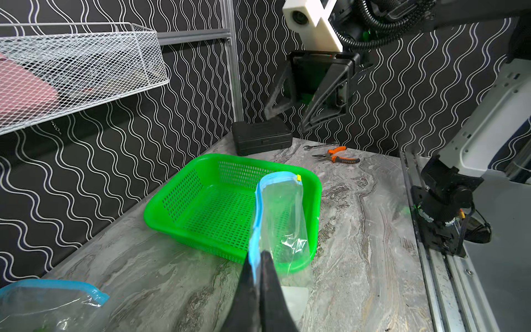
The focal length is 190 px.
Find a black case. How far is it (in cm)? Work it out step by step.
Position in the image: (264, 136)
Edge pixels: (234, 140), (288, 130)
Span in pixels = sqrt((288 - 234)^2 + (140 - 130)^2) = 55 px
Physical span ≈ 22.9 cm
Distance = focal length * physical span / span in pixels = 190 * 22.9 / 55 = 79.1 cm
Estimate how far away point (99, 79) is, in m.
0.34
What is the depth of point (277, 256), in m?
0.12
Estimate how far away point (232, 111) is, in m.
0.96
